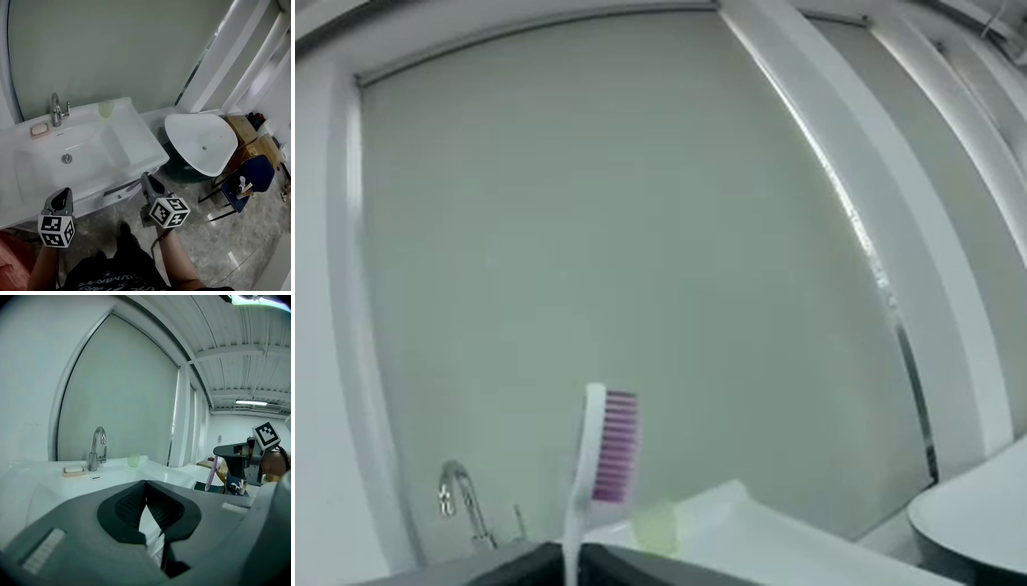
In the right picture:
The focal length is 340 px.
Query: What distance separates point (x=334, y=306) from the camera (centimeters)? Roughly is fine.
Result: 55 centimeters
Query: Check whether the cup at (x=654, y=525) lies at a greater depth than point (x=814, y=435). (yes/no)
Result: no
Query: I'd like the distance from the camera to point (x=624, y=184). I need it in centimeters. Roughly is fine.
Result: 98 centimeters
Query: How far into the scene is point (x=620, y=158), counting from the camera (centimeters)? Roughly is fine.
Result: 101 centimeters
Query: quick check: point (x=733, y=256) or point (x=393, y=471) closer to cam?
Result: point (x=393, y=471)
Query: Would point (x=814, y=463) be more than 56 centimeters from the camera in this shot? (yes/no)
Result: yes
